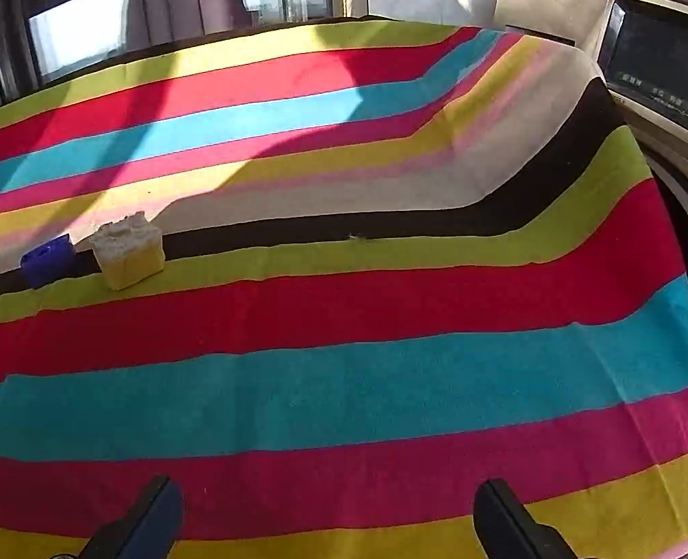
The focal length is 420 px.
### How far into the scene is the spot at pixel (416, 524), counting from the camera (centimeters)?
14.3 centimeters.

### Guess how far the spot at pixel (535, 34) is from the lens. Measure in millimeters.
378 millimeters.

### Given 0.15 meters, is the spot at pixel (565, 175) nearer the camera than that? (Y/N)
N.

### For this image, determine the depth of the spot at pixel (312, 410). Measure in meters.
0.191 meters.

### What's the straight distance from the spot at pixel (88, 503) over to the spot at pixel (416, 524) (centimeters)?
14.9 centimeters.

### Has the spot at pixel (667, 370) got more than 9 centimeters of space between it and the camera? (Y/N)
Y.

